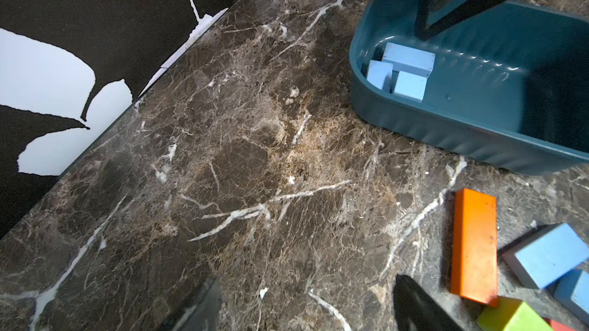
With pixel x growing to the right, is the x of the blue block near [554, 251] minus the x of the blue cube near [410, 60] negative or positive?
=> positive
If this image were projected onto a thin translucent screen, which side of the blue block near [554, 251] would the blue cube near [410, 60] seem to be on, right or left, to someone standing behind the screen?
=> right
